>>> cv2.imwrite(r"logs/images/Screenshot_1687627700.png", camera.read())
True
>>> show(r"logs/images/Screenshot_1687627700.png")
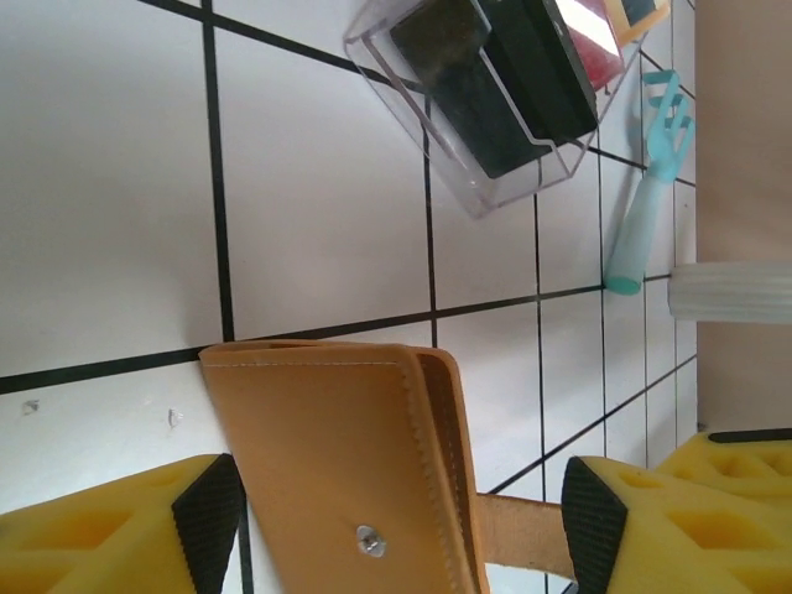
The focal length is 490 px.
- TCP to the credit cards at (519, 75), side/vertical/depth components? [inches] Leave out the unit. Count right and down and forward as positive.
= [1.9, -2.6, 5.7]
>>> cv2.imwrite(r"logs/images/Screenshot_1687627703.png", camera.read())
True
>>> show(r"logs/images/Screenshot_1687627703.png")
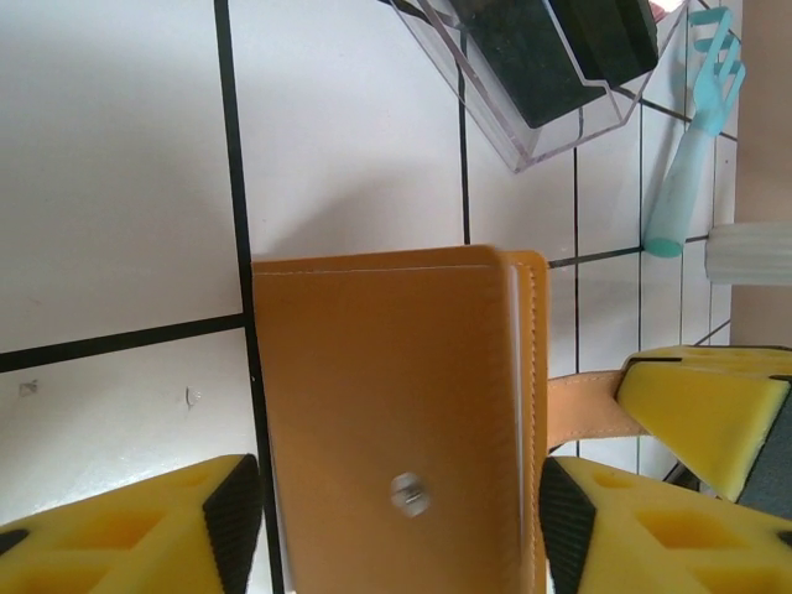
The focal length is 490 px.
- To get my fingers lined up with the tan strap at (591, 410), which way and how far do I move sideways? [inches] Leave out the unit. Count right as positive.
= 2.4
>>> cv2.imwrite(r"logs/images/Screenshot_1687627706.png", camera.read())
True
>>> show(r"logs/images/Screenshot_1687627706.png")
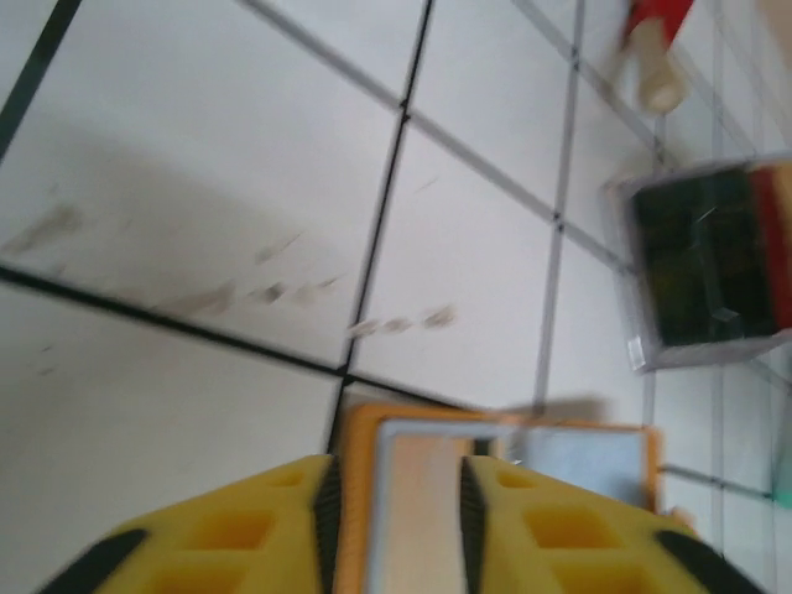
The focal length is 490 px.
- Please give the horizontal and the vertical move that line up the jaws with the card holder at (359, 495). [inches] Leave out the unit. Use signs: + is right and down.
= [-0.5, 1.7]
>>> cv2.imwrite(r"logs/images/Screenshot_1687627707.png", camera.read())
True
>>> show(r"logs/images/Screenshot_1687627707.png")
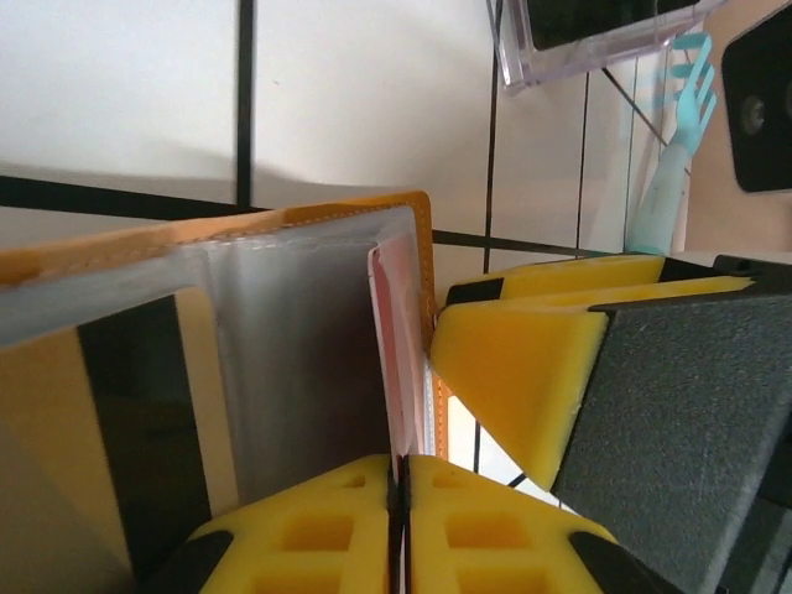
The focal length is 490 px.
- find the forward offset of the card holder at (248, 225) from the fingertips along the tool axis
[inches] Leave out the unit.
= 0.6
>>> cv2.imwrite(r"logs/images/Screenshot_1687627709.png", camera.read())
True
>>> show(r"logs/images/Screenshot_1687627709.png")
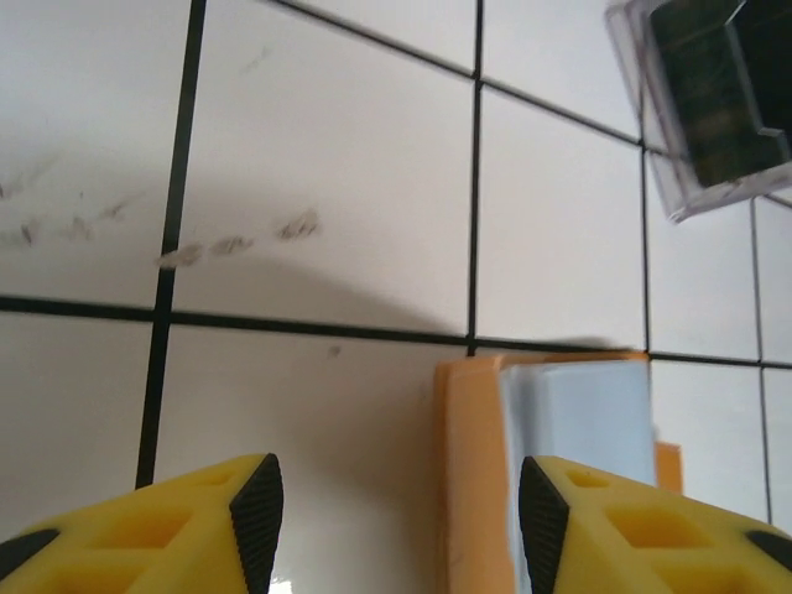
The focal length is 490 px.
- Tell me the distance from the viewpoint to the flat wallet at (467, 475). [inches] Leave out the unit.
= 6.1
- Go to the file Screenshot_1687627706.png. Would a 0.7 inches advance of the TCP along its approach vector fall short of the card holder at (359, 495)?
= yep
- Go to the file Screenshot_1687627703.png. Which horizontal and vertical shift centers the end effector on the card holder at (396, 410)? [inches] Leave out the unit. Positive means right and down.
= [0.0, -0.2]
